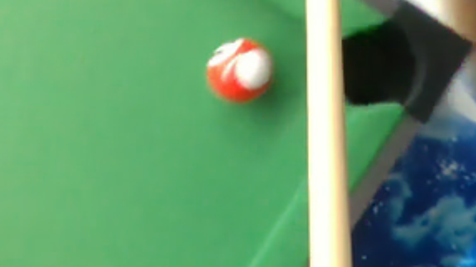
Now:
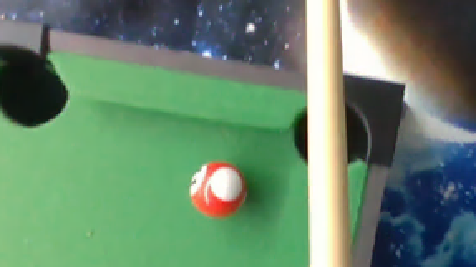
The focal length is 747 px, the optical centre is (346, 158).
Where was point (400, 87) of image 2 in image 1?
[467, 44]
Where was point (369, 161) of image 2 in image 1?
[406, 108]
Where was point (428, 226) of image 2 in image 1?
[416, 194]
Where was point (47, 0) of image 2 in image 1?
out of view
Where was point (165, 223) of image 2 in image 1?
[168, 81]
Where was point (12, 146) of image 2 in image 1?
out of view
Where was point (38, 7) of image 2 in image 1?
out of view
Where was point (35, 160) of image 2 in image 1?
out of view
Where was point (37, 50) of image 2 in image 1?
out of view
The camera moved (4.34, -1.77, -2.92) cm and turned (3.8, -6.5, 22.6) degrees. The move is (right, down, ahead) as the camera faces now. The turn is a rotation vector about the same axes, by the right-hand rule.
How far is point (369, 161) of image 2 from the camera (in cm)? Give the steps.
Match in image 1: (406, 108)
Lens distortion: small
Corrected for the turn = (406, 108) rotated by (-3.8, 6.5, -22.6) degrees = (475, 120)
Shift in x = 475 − 369 = 106 px
Pixels from centre = 475 − 346 = 129 px
Depth = (focal length × move right − pixels from centre × move ahead) ÷ shift = (747 × 4.34 − 129 × (-2.92)) ÷ 106 = (3241.98 − (-376.68)) ÷ 106 = 3618.66 ÷ 106 = 34.1 cm
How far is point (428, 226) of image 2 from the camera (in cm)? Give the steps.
Match in image 1: (416, 194)
Lens distortion: small
Corrected for the turn = (416, 194) rotated by (-3.8, 6.5, -22.6) degrees = (520, 197)
Shift in x = 520 − 428 = 92 px
Pixels from centre = 520 − 346 = 174 px
Depth = (focal length × move right − pixels from centre × move ahead) ÷ shift = (747 × 4.34 − 174 × (-2.92)) ÷ 92 = (3241.98 − (-508.08)) ÷ 92 = 3750.06 ÷ 92 = 40.8 cm
